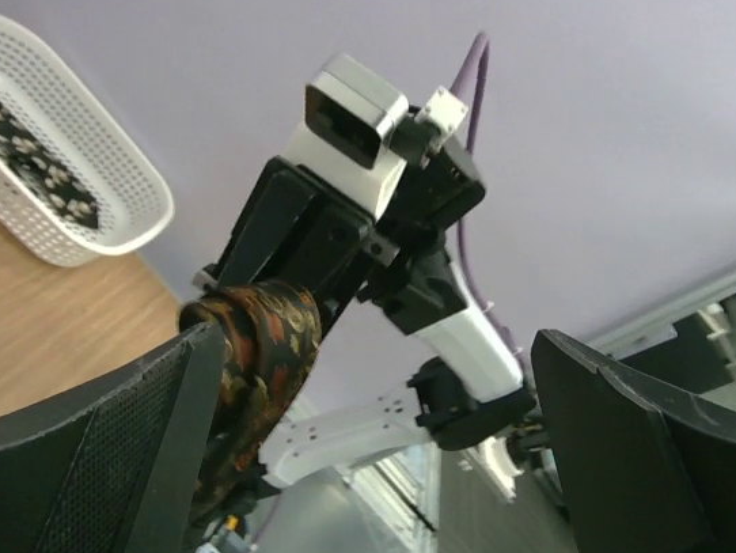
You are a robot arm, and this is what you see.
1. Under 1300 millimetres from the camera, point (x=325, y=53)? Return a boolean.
True
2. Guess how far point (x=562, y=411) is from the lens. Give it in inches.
Roughly 4.5 inches.
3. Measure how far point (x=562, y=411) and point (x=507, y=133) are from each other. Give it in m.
Roughly 0.685 metres.
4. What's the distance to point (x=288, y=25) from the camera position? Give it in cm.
Roughly 73.4 centimetres.
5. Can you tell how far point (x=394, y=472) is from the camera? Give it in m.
Roughly 1.152 metres.
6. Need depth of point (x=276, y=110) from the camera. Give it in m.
Roughly 0.790 metres.
